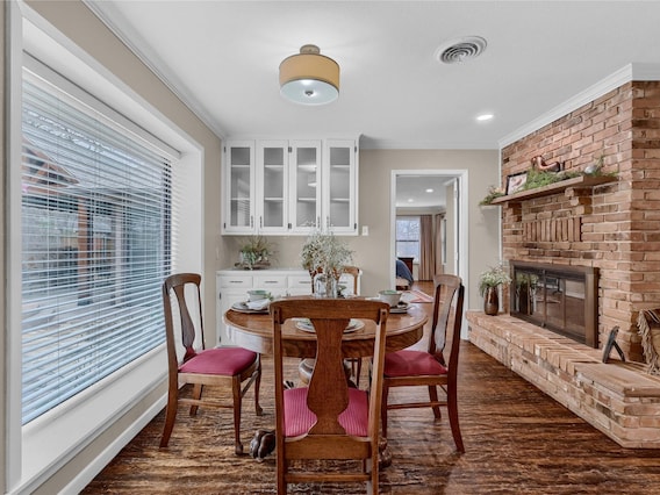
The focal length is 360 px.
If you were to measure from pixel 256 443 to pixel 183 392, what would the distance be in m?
1.16

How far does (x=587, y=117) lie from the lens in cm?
298

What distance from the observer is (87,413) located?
1796mm

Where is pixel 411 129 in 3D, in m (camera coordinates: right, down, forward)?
(0.87, -1.25, 3.81)

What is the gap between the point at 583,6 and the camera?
1846 millimetres

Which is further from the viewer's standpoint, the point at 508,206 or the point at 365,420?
the point at 508,206

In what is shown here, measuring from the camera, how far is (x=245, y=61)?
231 cm

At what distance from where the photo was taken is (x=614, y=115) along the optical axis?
107 inches

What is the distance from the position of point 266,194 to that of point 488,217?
2.67 m

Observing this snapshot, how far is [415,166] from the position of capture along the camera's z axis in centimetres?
432

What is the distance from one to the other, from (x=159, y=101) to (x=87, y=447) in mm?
2113

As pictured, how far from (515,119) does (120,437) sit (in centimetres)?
410

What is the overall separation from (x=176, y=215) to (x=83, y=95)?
1423 mm

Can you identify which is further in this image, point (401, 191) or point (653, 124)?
point (401, 191)

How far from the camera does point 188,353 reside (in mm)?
2153

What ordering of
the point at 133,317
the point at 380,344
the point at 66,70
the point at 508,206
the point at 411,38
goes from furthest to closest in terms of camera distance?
the point at 508,206 → the point at 133,317 → the point at 411,38 → the point at 66,70 → the point at 380,344

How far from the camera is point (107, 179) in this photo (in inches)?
86.4

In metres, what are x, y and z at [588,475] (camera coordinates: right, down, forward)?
(1.31, 1.16, 1.85)

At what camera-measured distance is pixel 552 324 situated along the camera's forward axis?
336cm

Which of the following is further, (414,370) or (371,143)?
(371,143)

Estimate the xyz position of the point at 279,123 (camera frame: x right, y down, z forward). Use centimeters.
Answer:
(-51, -124, 354)

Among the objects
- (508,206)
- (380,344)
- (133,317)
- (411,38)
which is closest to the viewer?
(380,344)

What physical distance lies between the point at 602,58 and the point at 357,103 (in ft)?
5.56
